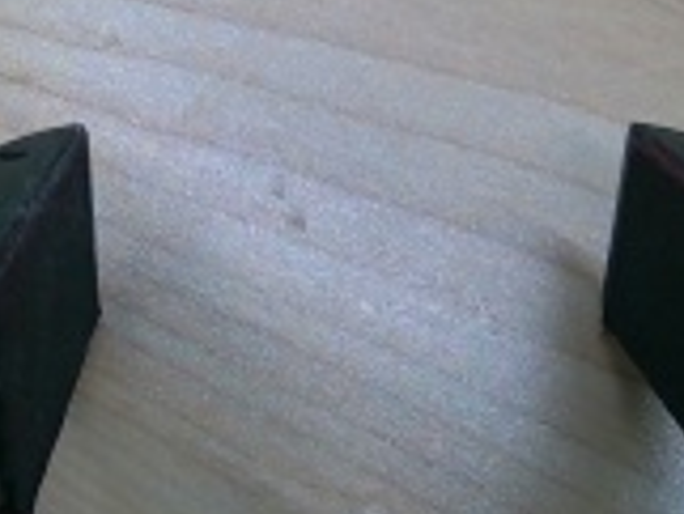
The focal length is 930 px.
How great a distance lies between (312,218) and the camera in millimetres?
120

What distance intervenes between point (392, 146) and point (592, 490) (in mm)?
48

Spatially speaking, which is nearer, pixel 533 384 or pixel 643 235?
pixel 643 235

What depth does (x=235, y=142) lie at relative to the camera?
12.3 cm

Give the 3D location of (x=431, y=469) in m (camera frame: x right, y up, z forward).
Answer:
(0.010, -0.024, 0.109)

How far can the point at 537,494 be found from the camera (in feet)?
0.36

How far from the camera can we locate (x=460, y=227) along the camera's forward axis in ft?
0.40

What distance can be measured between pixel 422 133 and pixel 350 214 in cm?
1.6

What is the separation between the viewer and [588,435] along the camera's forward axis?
0.367ft

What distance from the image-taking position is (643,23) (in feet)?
0.44

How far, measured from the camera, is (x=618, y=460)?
111mm

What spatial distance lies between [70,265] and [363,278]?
1.66 inches

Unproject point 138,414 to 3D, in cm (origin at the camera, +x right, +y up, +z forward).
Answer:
(-2.4, -1.8, 10.9)

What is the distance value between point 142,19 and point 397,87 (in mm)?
38

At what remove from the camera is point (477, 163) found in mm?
124

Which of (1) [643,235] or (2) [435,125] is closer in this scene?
(1) [643,235]

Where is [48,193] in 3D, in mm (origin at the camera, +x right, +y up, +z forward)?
(-25, 6, 79)

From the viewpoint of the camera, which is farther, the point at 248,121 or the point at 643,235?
the point at 248,121

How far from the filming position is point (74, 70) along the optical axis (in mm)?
125

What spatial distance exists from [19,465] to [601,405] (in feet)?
0.23
